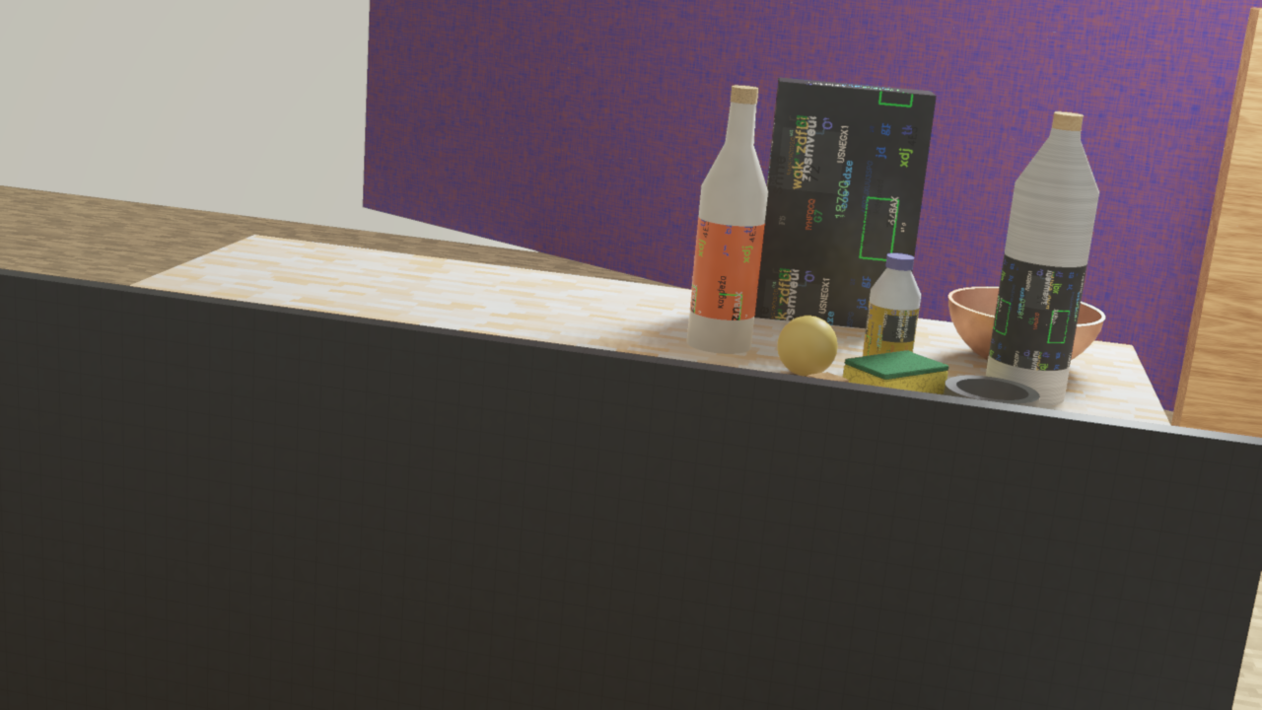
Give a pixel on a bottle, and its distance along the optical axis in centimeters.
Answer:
[730, 238], 169.5 centimeters

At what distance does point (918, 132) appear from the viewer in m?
1.831

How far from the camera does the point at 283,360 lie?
1.329 meters

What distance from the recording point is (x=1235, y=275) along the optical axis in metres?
3.952

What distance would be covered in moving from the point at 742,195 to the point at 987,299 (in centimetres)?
38.9

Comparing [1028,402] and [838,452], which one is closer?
[838,452]

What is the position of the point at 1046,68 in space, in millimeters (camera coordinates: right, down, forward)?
(1390, -958, 5022)

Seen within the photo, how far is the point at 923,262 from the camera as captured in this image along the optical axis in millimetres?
5420

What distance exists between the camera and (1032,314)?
160.8 centimetres

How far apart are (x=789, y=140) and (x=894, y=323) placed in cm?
30.6

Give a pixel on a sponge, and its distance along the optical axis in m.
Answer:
(897,372), 1.573 m

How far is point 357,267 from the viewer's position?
1994 mm

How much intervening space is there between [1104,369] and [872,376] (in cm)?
39.1

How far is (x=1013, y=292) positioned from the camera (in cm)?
161.8

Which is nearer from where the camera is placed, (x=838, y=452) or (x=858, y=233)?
(x=838, y=452)

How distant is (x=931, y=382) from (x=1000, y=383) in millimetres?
83

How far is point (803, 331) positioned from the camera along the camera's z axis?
163.6 cm

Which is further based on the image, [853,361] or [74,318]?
[853,361]

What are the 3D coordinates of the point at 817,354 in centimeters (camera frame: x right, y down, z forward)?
(20.3, -0.1, 163.4)
